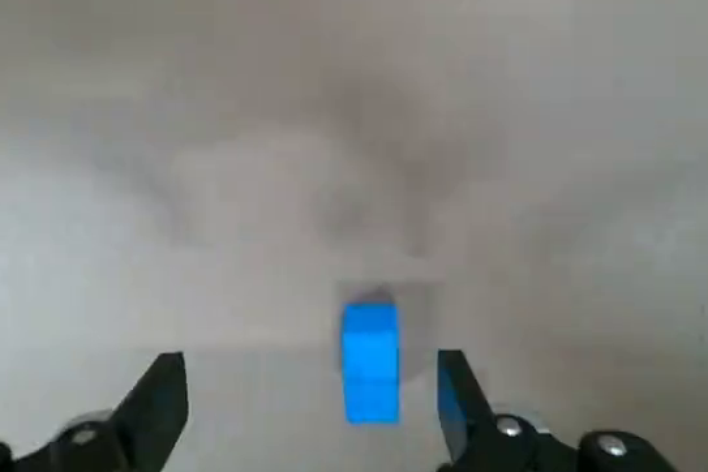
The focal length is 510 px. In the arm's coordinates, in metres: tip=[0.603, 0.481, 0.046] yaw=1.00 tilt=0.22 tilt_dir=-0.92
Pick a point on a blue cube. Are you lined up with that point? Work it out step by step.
Blue cube: at (372, 363)
Going straight down, the gripper lands at: (328, 297)
Gap right in the picture ~ 0.017 m
Gap up in the picture ~ -0.010 m
Picture right, in the arm's axes = (cos(yaw), sin(yaw)) = (cos(1.00), sin(1.00)) = (0.540, 0.841)
Picture up, in the arm's axes = (-sin(yaw), cos(yaw)) = (-0.841, 0.540)
Move = gap right * picture right + gap up * picture up = 0.017 * (0.540, 0.841) + (-0.010) * (-0.841, 0.540) = (0.018, 0.009) m
Goal = tip + move = (0.603, 0.481) + (0.018, 0.009) = (0.621, 0.490) m
Distance to move = sqrt(0.018**2 + 0.009**2) = 0.02012 m
Lined up (within 0.02 m)? 0.02012 >= 0.02, so no
